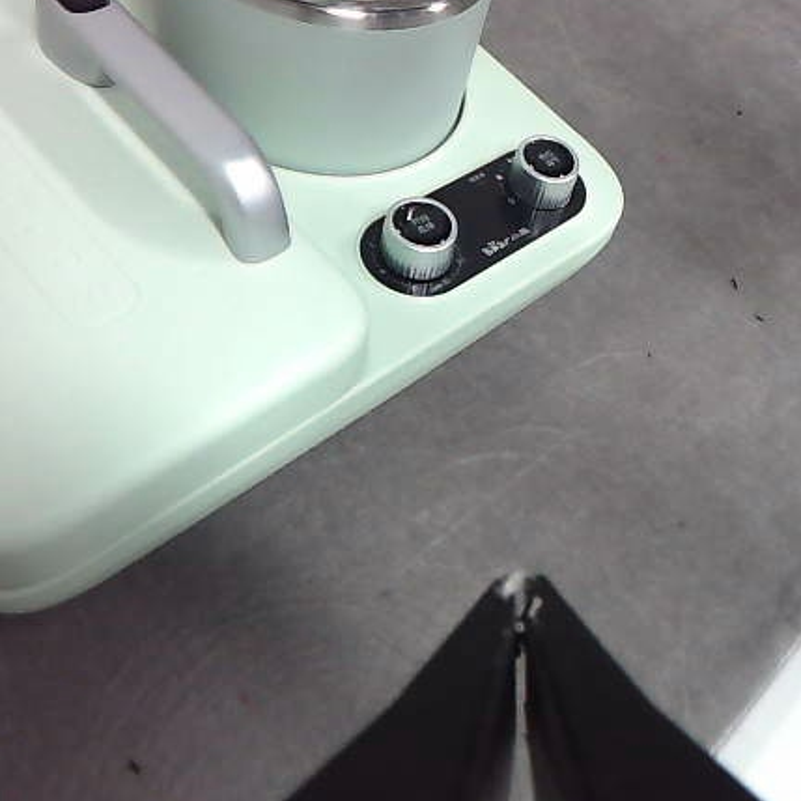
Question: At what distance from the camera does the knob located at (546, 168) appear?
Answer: 41.9 centimetres

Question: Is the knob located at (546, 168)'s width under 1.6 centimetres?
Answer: No

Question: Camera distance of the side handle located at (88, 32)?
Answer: 31.7 centimetres

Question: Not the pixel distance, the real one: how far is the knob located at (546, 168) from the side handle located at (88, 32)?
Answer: 20.2 centimetres

